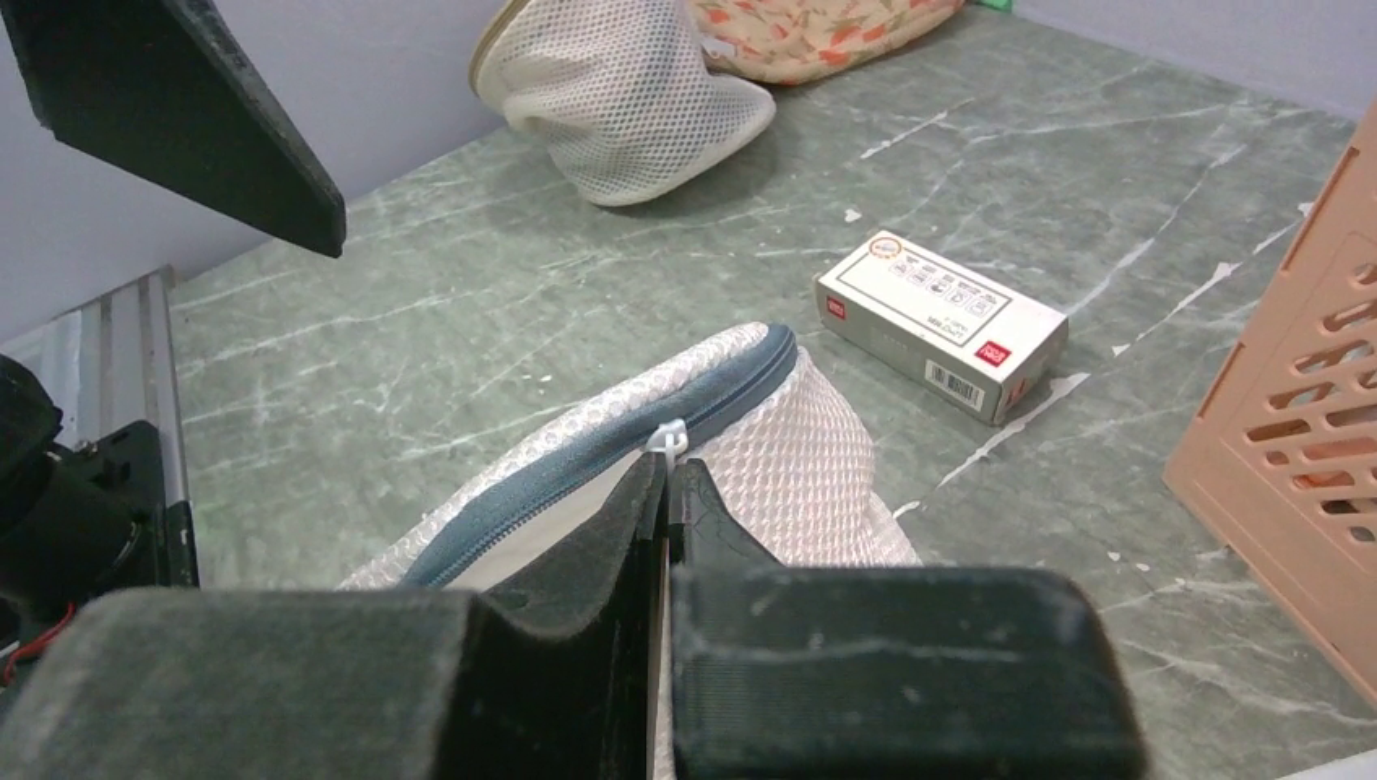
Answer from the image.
the small box at column 963, row 333 width - 6.1 centimeters
estimated depth of the zipper at column 695, row 426 - 15.2 centimeters
length of the small box at column 963, row 333 - 11.4 centimeters
the basket distance to camera - 24.8 centimeters
